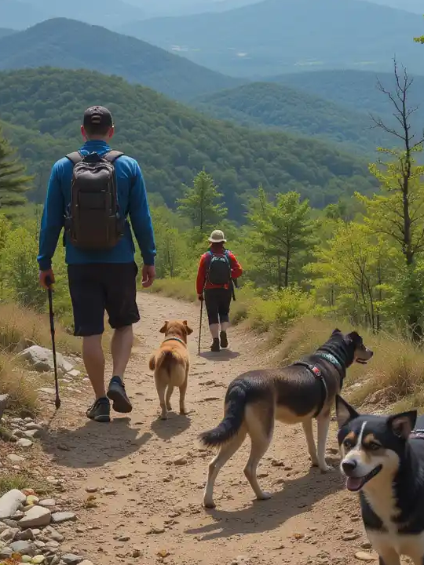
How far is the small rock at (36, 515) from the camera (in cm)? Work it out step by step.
Edges: (17, 521), (51, 519)
True size ≈ 23.0 cm
Size in pixels = √((51 − 17)² + (521 − 519)²) = 34 px
Focal length ≈ 730 px
Distance = focal length × true size ÷ size in pixels = 730 × 23.0 ÷ 34 = 493.8 cm
